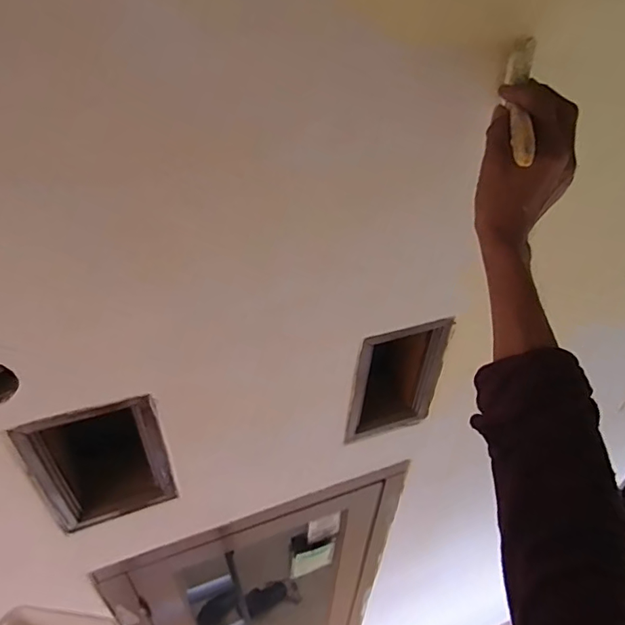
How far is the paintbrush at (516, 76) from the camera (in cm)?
42.2
